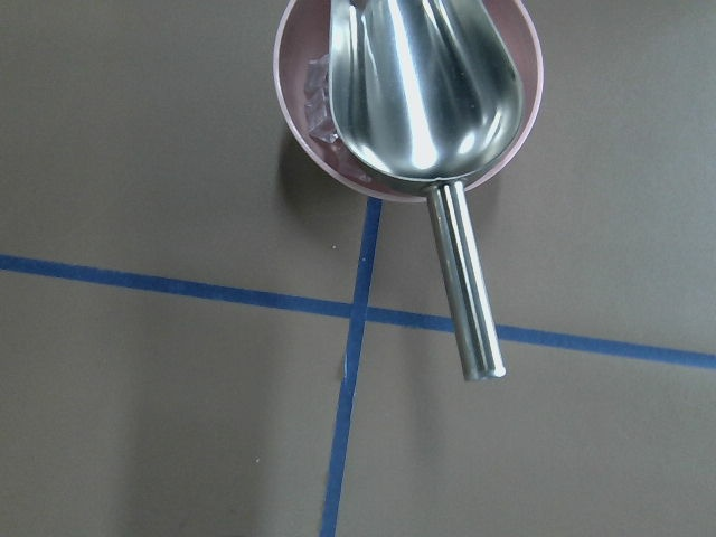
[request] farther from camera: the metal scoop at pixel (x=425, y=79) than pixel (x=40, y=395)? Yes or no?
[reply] no
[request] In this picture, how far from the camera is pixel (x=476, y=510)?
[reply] approx. 13.4in
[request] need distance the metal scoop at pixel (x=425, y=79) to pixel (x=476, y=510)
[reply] approx. 10.7in
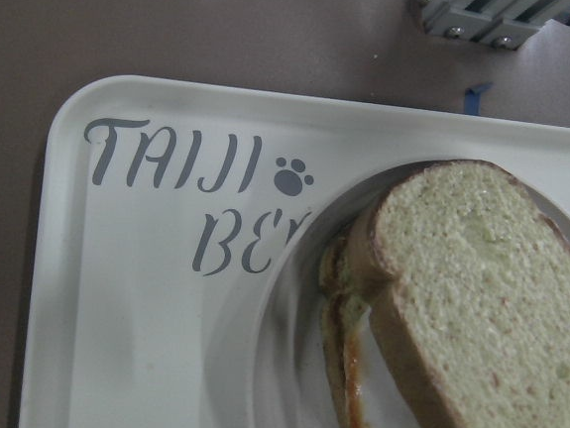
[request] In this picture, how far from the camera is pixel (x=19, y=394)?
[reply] approx. 7.0in
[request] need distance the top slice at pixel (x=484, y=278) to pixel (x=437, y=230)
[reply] approx. 1.0in
